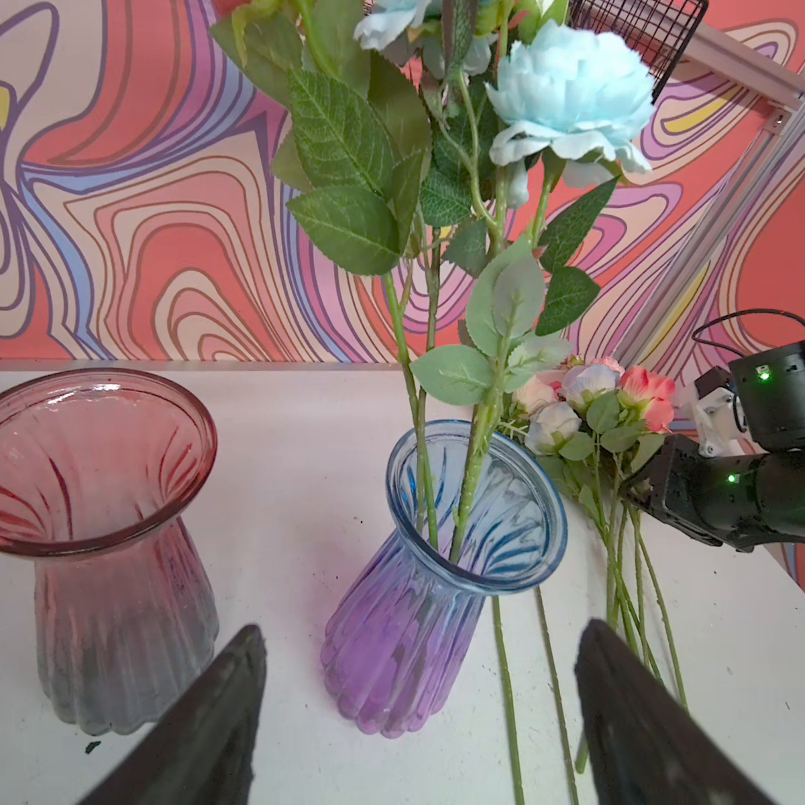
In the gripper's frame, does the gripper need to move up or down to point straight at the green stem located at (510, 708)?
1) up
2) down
2
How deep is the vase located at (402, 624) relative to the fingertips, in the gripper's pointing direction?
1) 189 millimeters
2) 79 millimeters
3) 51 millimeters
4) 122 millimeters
4
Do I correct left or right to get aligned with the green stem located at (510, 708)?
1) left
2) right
2
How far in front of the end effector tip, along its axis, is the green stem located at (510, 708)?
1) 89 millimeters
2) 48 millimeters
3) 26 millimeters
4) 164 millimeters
4
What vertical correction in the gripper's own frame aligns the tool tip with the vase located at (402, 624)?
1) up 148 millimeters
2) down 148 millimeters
2
